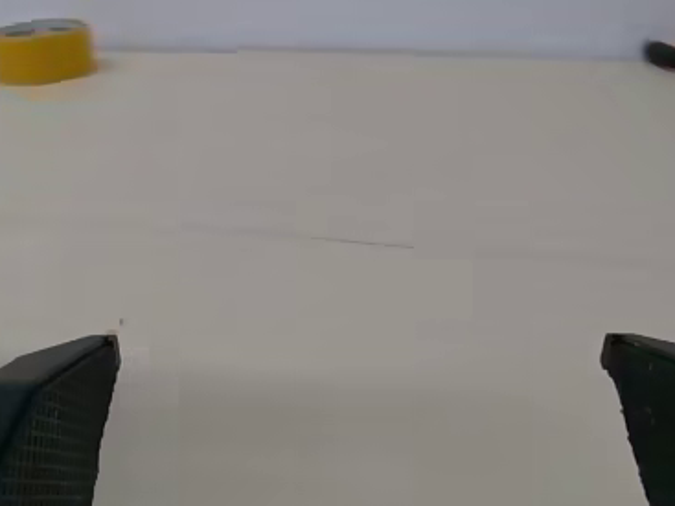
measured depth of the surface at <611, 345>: 10.4 centimetres
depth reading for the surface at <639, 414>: 9.6 centimetres
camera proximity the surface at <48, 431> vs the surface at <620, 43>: The surface at <48, 431>
